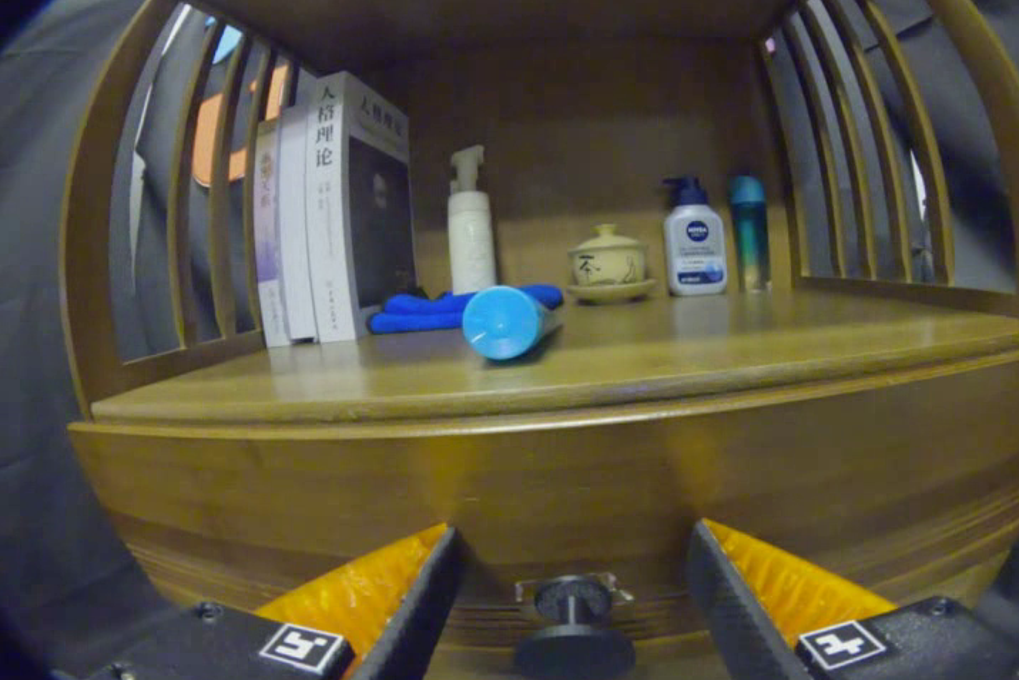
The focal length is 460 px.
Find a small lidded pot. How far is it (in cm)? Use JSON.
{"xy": [609, 263], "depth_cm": 48.3}
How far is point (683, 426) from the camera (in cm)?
13.5
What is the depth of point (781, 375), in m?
0.144
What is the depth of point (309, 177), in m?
0.328
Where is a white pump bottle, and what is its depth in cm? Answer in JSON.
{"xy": [471, 224], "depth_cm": 48.1}
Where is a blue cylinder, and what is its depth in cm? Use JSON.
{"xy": [508, 322], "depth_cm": 19.1}
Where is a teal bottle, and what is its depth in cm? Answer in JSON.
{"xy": [750, 231], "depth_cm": 50.7}
